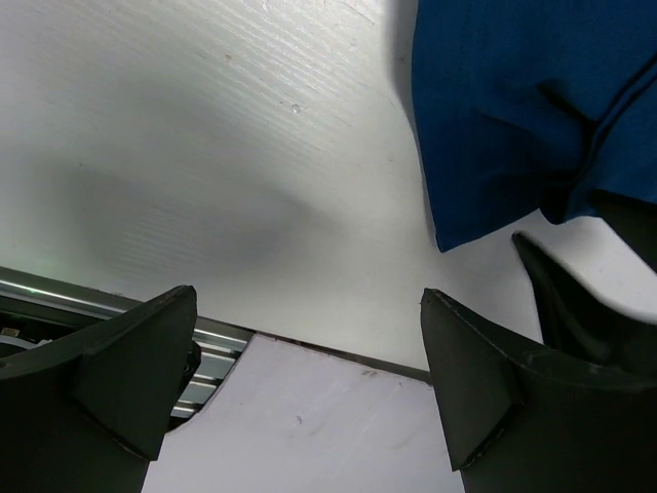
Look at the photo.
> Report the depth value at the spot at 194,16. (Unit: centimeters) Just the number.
15.0
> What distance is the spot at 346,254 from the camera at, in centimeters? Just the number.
23.3
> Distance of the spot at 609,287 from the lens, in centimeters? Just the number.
30.1
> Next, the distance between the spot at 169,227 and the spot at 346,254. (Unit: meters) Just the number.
0.097
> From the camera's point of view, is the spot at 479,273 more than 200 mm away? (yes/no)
Yes
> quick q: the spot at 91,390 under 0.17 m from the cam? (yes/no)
Yes
